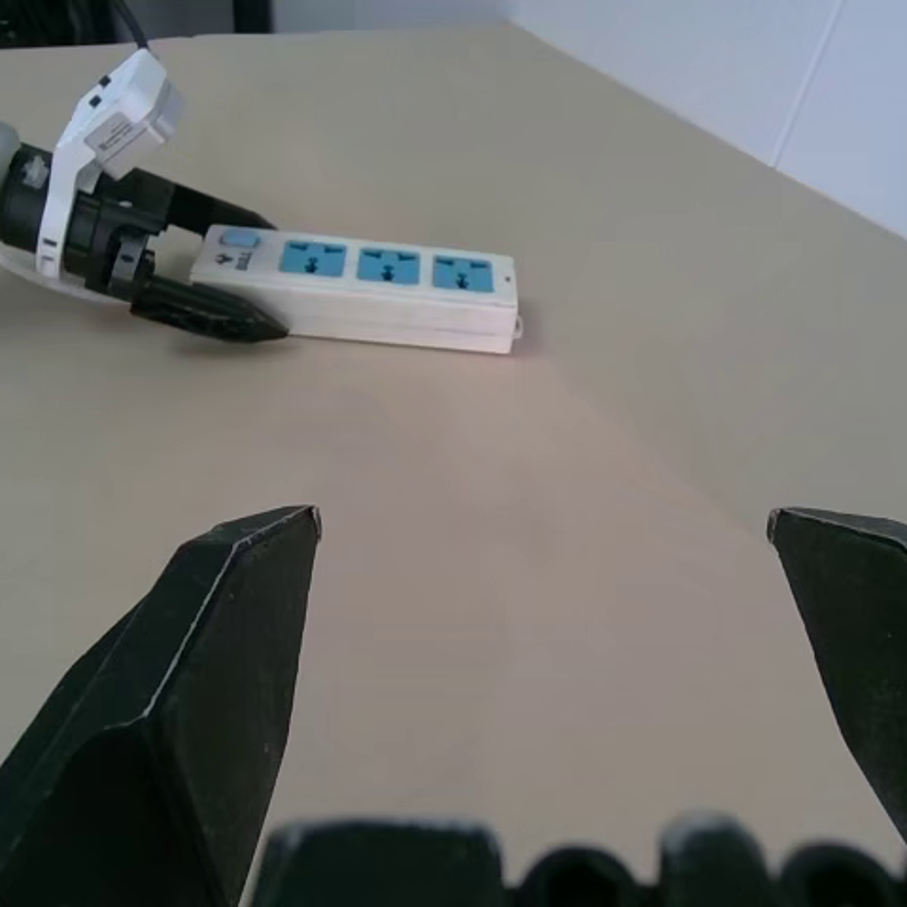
Say the depth of the power strip at (337, 288).
Answer: 15 inches.
So how far away from us is the blue switch at (237, 237) in this picture?
Answer: 16 inches.
Would the power strip at (337, 288) go between two walls 1.3 inches apart?
Answer: Nope.
